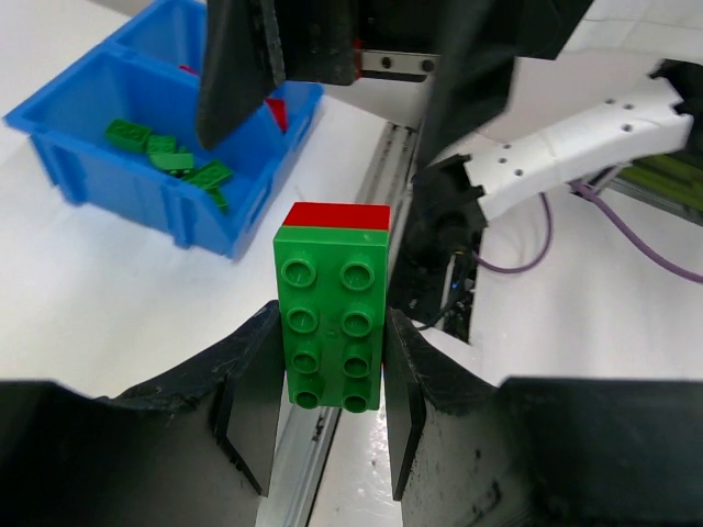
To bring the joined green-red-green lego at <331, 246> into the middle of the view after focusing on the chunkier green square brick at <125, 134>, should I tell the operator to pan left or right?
Right

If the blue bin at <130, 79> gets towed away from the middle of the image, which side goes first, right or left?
Left

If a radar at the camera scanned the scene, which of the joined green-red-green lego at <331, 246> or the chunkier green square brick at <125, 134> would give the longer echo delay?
The chunkier green square brick

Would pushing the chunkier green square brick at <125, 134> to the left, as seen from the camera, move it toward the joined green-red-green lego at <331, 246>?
No

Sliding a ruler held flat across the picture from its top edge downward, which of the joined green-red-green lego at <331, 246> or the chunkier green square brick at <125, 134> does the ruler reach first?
The chunkier green square brick

